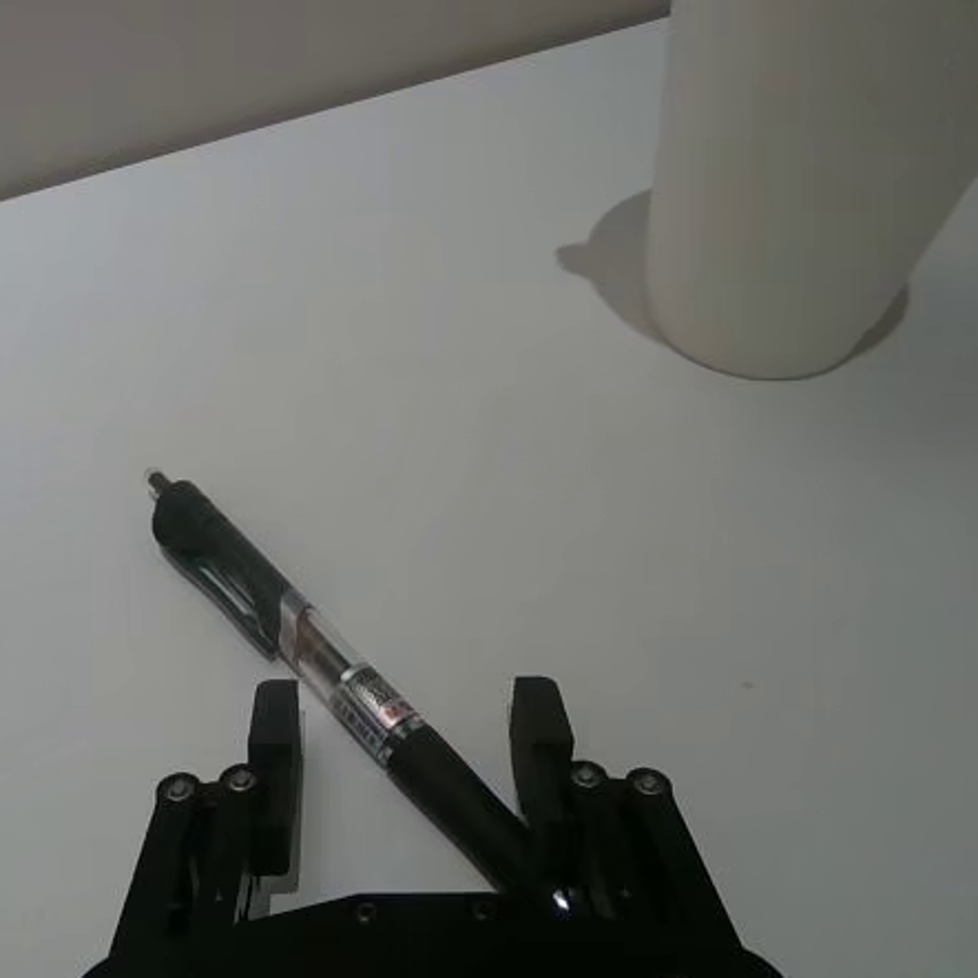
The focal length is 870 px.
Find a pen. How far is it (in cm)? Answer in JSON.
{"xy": [195, 536], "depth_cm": 20.0}
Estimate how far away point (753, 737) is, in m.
0.174
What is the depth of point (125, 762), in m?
0.178
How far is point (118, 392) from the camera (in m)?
0.245
